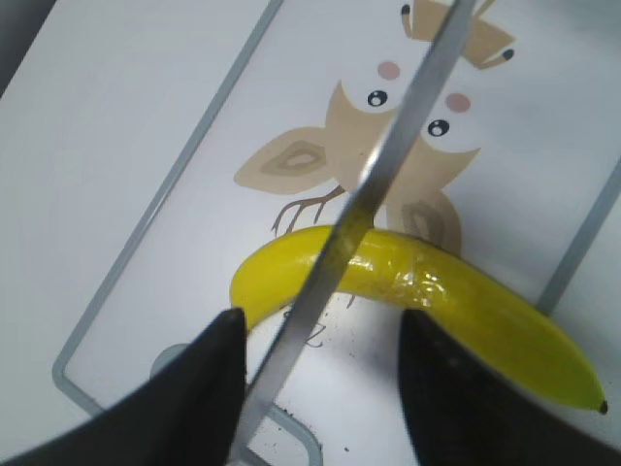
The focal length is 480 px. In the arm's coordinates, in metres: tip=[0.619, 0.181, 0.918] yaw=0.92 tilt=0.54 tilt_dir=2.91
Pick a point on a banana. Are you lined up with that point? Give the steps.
Banana: at (395, 269)
Going straight down, the gripper lands at: (380, 305)
Error right in the picture ≈ 0.010 m
Error up in the picture ≈ 0.019 m
Picture right, in the arm's axes = (cos(yaw), sin(yaw)) = (cos(0.92), sin(0.92)) = (0.606, 0.796)
Picture up, in the arm's axes = (-sin(yaw), cos(yaw)) = (-0.796, 0.606)
Move = error right * picture right + error up * picture up = 0.010 * (0.606, 0.796) + 0.019 * (-0.796, 0.606) = (-0.009, 0.019) m
New position = tip + move = (0.619, 0.181) + (-0.009, 0.019) = (0.610, 0.200) m
Length of the move = sqrt((-0.009)^2 + 0.019^2) = 0.021 m
Lined up (within 0.02 m)? 0.021 >= 0.02, so no
